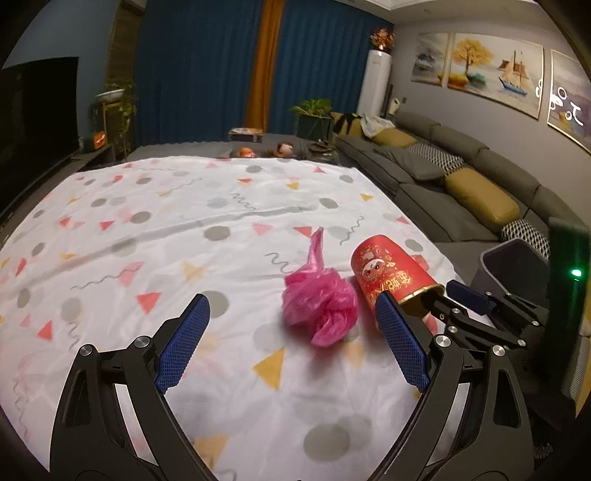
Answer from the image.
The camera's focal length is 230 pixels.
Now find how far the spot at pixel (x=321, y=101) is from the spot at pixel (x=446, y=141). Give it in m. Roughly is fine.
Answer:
1.4 m
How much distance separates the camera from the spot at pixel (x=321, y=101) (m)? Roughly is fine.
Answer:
1.2 m
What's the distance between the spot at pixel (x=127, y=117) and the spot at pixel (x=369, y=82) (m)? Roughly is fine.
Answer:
3.0 m
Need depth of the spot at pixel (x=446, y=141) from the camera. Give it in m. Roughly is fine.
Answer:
1.7 m
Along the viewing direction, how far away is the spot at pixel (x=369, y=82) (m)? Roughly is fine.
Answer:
2.5 m
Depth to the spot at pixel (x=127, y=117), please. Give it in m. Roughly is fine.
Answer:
1.5 m
